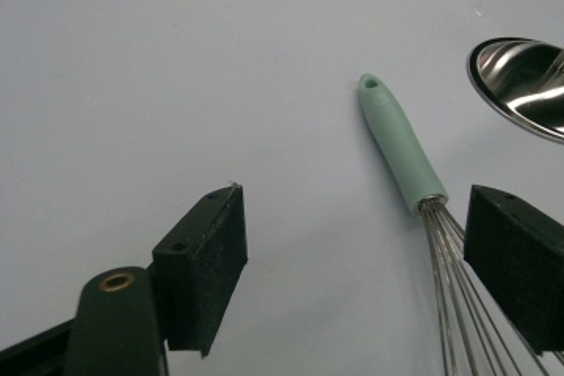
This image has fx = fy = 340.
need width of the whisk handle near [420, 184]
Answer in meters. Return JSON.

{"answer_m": 0.022}

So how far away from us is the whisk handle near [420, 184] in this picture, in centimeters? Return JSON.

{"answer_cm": 18.7}

